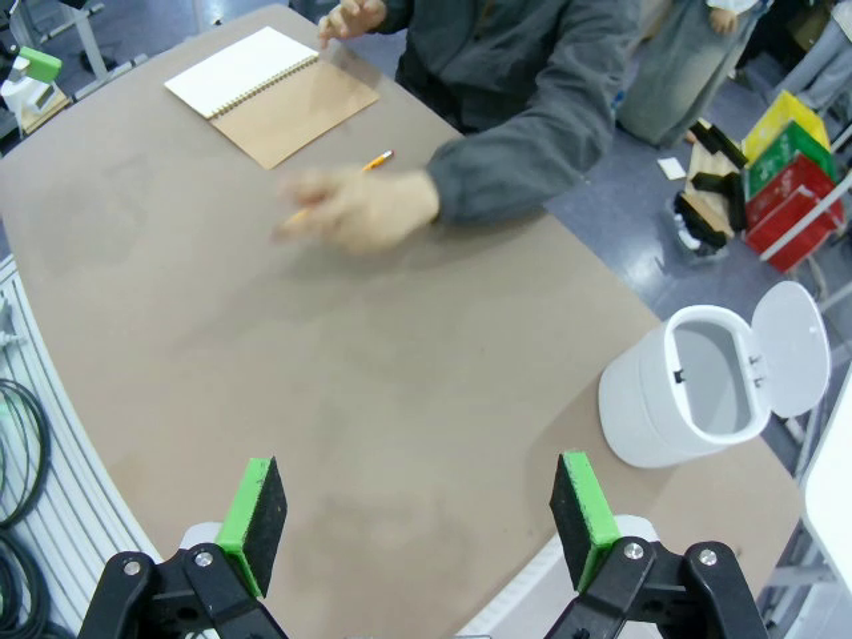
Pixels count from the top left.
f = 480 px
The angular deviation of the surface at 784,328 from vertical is 11 deg.
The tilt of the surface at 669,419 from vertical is 2 deg.
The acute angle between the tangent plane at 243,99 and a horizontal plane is 5 deg.
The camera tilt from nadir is 25 deg.
